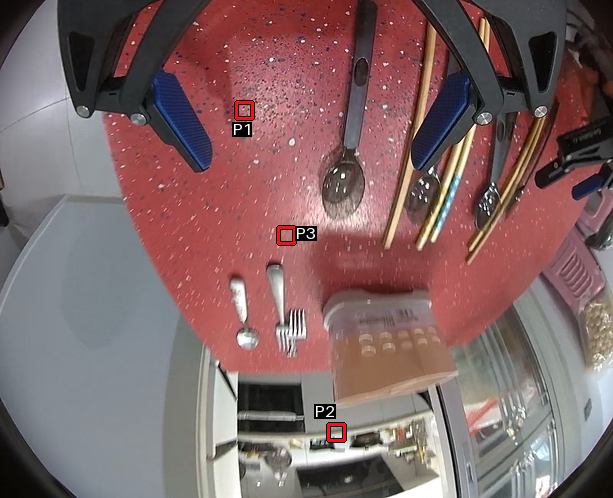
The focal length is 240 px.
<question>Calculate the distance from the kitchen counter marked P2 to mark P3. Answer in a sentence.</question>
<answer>From the kitchen counter marked P2 to mark P3 it is 77.2 in.</answer>
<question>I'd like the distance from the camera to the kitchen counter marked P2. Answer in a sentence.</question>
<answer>Relative to the camera, the kitchen counter marked P2 sits at a depth of 54.5 in.</answer>
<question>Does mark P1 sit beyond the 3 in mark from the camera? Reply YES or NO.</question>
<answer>YES</answer>
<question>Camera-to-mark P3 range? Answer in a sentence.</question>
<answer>From the lens, mark P3 is about 8.3 in away.</answer>
